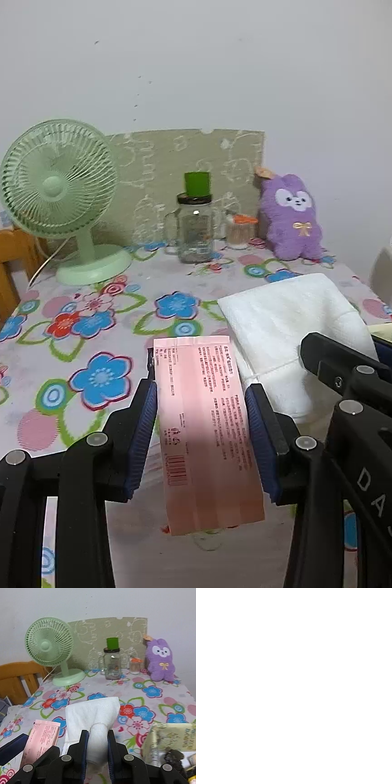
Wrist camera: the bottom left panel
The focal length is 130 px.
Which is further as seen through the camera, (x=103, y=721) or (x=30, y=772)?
(x=103, y=721)

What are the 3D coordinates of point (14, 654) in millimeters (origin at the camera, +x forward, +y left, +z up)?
(719, 578, 239)

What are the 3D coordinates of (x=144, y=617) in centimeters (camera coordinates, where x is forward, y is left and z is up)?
(53.3, -23.3, 35.1)

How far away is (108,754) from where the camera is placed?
9.2 centimetres

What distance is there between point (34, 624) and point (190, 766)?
2.149 ft

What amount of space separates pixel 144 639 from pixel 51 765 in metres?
0.658

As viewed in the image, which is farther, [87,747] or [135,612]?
[135,612]

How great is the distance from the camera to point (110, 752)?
83mm

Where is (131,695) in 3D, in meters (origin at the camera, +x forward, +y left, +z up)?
(0.450, -0.123, -0.033)

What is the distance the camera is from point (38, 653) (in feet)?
1.515

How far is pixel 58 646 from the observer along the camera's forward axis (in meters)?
0.452

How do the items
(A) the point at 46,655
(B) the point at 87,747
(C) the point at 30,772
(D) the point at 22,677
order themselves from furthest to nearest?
(D) the point at 22,677
(A) the point at 46,655
(B) the point at 87,747
(C) the point at 30,772

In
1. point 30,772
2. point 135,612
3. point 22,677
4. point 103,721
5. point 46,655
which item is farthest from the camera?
point 22,677

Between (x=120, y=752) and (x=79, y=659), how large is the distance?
2.165 ft

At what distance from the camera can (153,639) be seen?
56.6 cm

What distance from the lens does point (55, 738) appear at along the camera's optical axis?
0.128 metres

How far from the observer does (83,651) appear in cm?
67.3

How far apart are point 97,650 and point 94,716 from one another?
57.1cm

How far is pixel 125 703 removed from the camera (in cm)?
41.4

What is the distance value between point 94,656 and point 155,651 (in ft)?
1.068

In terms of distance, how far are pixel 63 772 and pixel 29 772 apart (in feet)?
0.072

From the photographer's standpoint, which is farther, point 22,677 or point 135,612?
point 22,677

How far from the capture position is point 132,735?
0.964 feet
